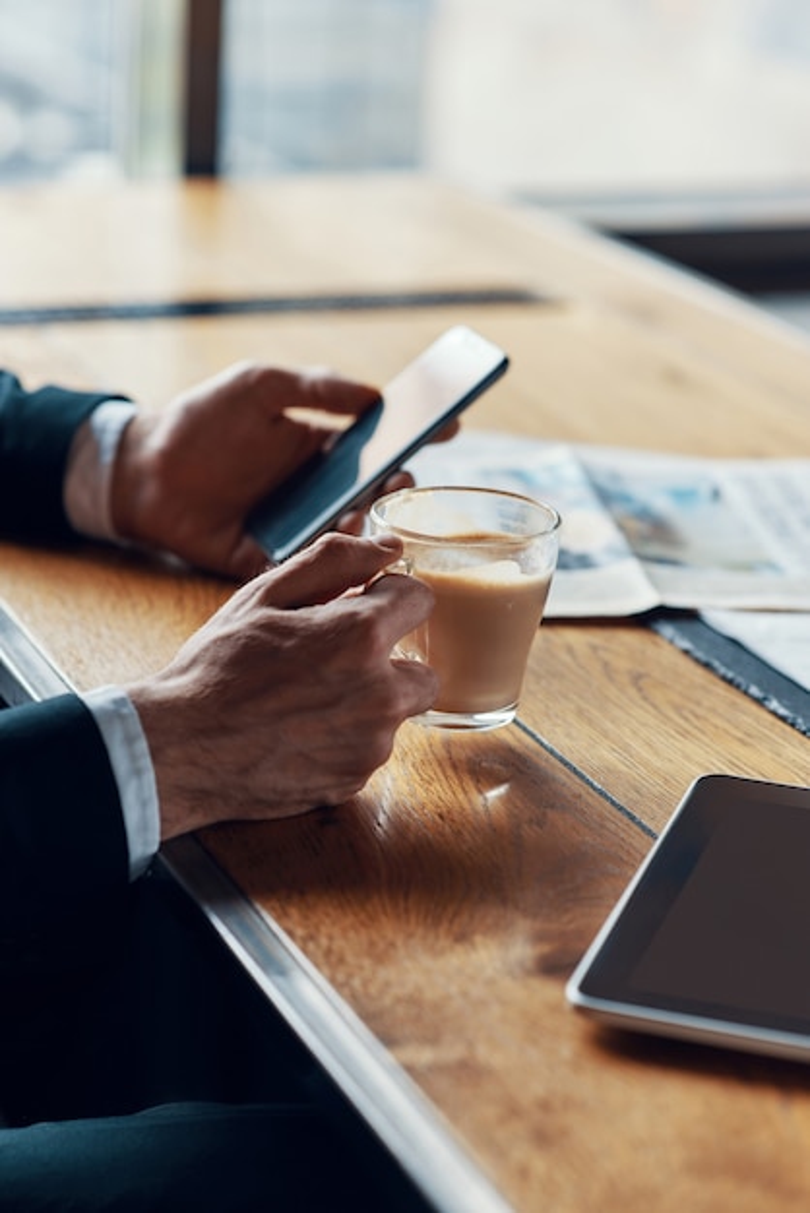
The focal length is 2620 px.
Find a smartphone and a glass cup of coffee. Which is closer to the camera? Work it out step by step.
Smartphone: pixel (378, 440), depth ≈ 109.3 cm
Glass cup of coffee: pixel (473, 591), depth ≈ 93.1 cm
Compare the depths: 93.1 < 109.3
Answer: glass cup of coffee
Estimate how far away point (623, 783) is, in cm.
93.0
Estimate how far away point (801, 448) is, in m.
1.327
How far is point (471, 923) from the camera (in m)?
0.836
